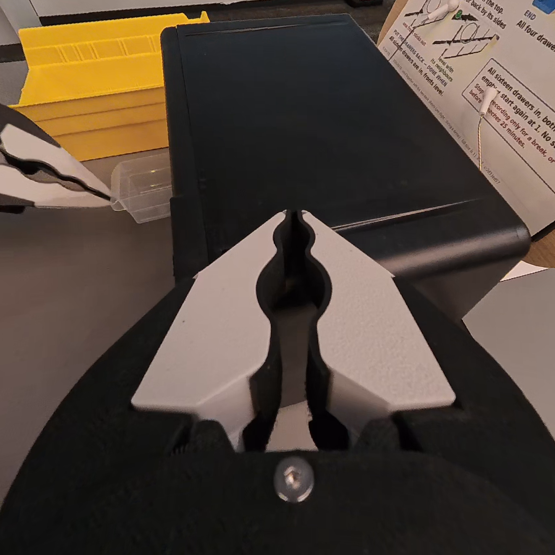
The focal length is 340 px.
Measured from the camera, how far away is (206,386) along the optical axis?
0.071 metres

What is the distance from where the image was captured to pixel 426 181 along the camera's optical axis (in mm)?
165

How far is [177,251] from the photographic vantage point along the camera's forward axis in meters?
0.149

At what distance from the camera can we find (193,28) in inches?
9.95

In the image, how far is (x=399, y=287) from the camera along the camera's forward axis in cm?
9.1

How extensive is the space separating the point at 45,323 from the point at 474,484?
0.416 metres

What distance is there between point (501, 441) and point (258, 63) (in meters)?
0.249

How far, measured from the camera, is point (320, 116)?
0.634ft

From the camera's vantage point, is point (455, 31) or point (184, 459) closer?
point (184, 459)

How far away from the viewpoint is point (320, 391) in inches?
2.97

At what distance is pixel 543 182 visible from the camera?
220 millimetres

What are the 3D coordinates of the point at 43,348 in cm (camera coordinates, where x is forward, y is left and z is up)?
(35.8, 22.8, -6.6)

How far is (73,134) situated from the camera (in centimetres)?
45.0

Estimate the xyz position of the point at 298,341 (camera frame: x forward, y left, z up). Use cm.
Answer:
(17.1, -1.1, -3.0)

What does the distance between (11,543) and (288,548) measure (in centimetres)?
3.9

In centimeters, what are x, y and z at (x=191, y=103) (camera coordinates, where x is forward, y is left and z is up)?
(20.3, 5.2, 10.9)

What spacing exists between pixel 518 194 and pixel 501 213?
0.114 m

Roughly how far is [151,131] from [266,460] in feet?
1.671

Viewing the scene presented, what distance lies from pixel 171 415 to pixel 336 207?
118 millimetres
